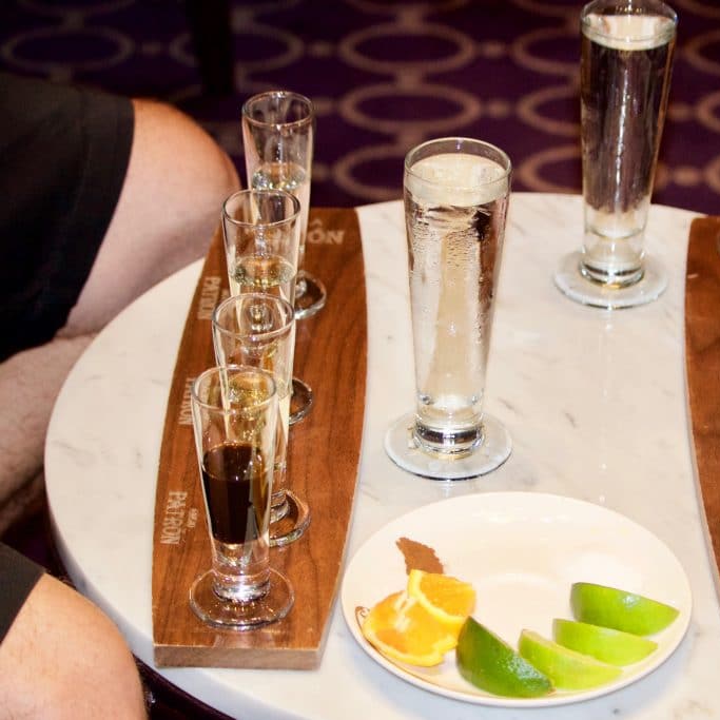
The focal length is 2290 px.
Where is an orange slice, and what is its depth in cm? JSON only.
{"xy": [408, 631], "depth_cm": 103.9}
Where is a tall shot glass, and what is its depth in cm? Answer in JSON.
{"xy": [452, 306], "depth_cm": 114.1}
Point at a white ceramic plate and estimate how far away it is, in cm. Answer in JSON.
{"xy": [520, 577], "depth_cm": 110.3}
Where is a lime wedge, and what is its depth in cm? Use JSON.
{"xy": [620, 609], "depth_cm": 105.0}
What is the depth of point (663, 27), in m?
1.285
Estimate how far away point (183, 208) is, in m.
1.503
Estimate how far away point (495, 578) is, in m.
1.103
